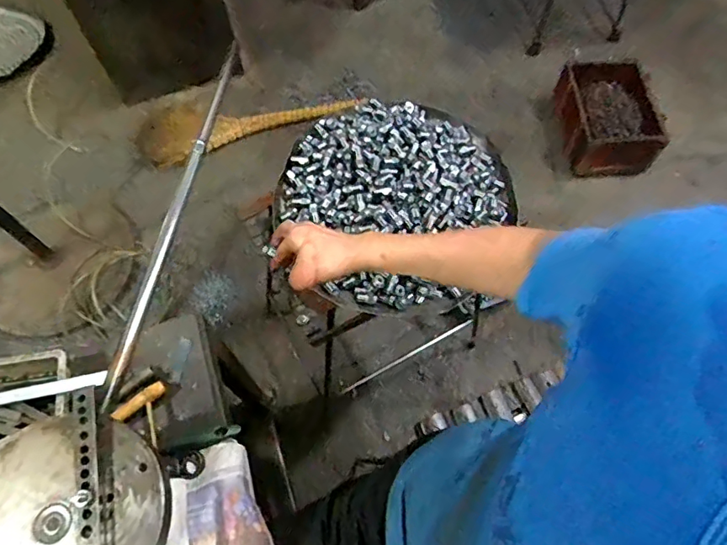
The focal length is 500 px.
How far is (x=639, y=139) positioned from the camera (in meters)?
1.596

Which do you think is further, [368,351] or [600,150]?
[600,150]

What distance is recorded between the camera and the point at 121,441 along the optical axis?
48.8 cm

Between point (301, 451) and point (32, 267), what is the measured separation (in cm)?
97.2

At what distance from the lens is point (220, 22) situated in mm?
1691

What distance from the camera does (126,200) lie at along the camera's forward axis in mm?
1649

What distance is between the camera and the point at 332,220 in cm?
78.4

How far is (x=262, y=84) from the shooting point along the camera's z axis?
5.967 ft

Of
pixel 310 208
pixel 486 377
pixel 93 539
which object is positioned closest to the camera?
pixel 93 539

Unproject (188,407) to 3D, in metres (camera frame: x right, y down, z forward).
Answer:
(-0.218, 0.169, 0.631)

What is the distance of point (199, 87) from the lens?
71.39 inches

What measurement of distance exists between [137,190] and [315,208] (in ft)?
3.655

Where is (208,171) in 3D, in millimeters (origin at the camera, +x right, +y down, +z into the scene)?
(-516, -334, 1678)

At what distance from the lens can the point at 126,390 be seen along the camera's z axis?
63.8 centimetres

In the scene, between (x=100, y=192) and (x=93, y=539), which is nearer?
(x=93, y=539)

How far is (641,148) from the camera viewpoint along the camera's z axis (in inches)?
63.40

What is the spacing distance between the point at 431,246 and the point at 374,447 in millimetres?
897

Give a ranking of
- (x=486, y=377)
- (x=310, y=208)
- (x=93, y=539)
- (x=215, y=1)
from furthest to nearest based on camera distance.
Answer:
(x=215, y=1)
(x=486, y=377)
(x=310, y=208)
(x=93, y=539)

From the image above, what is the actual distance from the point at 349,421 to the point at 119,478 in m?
0.882

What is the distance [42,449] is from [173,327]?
0.228 m

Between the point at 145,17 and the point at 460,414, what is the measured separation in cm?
155.3

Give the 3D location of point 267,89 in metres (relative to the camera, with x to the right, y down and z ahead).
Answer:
(-0.344, -0.659, 1.818)

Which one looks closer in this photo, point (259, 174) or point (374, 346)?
point (374, 346)
